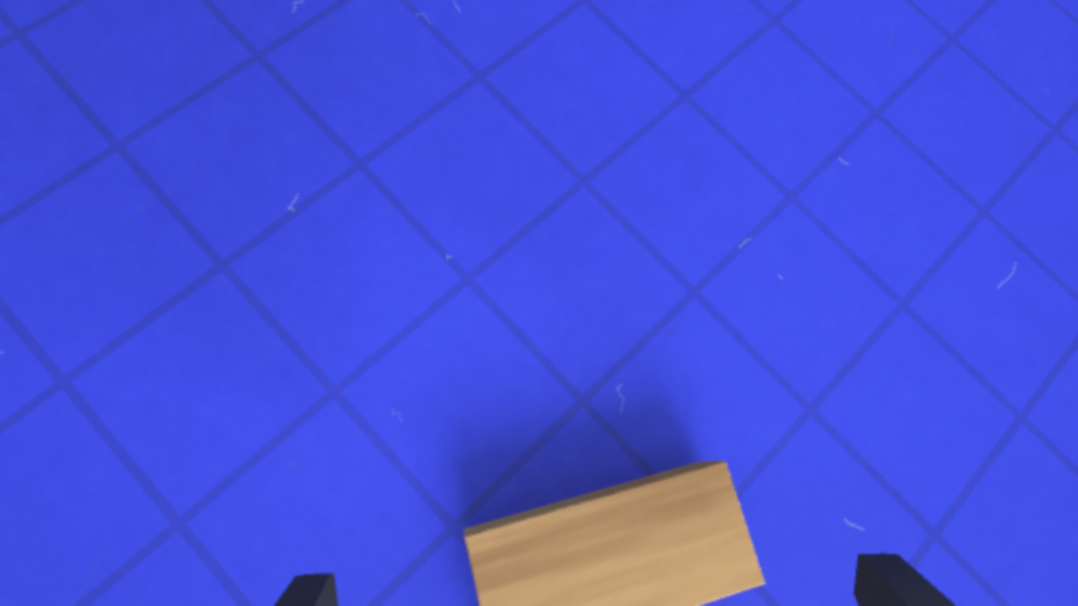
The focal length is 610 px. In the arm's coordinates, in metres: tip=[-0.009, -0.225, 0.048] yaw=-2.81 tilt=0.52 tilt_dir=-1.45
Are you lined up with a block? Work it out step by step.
Block: pixel (622, 546)
Spot straight below the gripper: (568, 558)
Offset right in the picture ≈ 0.013 m
Offset up in the picture ≈ 0.002 m
Picture right, in the arm's axes = (cos(yaw), sin(yaw)) = (cos(-2.81), sin(-2.81)) = (-0.946, -0.326)
Picture up, in the arm's axes = (-sin(yaw), cos(yaw)) = (0.326, -0.946)
Move = offset right × picture right + offset up × picture up = 0.013 × (-0.946, -0.326) + 0.002 × (0.326, -0.946) = (-0.012, -0.006) m
New position = tip + move = (-0.009, -0.225) + (-0.012, -0.006) = (-0.021, -0.231) m
Distance to move = √((-0.012)² + (-0.006)²) = 0.013 m
Lined up (within 0.02 m)? 0.013 < 0.02, so yes
